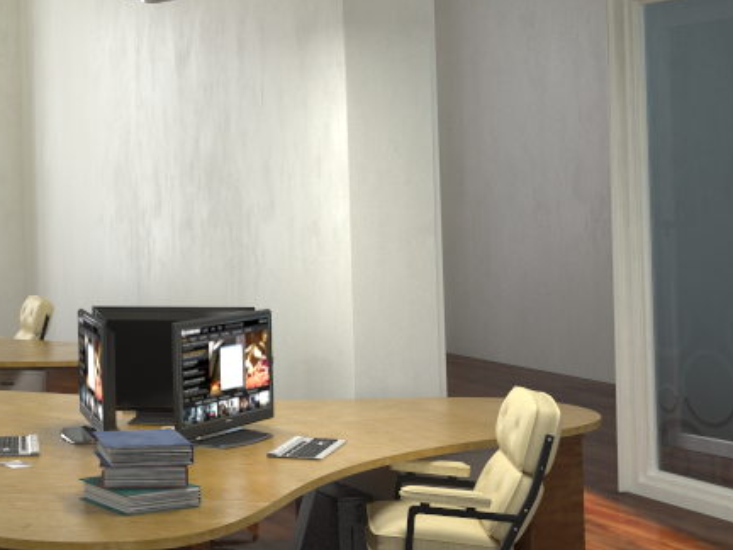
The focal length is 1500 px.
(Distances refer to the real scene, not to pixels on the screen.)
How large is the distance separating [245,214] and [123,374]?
285cm

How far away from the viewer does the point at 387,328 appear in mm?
8846

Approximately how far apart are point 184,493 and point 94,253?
7677mm

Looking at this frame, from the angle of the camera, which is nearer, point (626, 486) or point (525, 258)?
point (626, 486)

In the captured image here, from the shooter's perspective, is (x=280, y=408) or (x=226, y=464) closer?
(x=226, y=464)

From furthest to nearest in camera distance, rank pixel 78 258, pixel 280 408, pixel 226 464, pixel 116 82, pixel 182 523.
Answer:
pixel 78 258 → pixel 116 82 → pixel 280 408 → pixel 226 464 → pixel 182 523

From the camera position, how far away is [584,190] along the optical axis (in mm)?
14757

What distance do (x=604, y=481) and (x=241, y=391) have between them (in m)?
3.71

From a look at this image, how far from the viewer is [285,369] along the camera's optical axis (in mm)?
9531

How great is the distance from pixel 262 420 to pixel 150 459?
1.75 m

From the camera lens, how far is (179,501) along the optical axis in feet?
17.6

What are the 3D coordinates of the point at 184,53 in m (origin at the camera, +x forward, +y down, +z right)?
(10.78, -1.58, -1.28)

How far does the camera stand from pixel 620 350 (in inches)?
378

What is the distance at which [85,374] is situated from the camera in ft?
22.9

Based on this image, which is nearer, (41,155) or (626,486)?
(626,486)

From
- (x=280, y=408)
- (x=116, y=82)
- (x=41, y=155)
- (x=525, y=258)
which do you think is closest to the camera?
(x=280, y=408)

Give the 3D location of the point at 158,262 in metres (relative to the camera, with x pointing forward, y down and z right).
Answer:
(11.43, -0.08, -1.55)

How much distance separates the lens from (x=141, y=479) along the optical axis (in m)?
5.35

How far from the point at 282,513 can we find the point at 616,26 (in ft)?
11.5

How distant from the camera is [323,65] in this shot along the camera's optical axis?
29.1ft

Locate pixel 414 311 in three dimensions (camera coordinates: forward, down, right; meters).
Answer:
(8.92, 0.20, 0.25)

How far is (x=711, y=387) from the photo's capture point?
9092mm

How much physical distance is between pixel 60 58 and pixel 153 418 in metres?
6.97
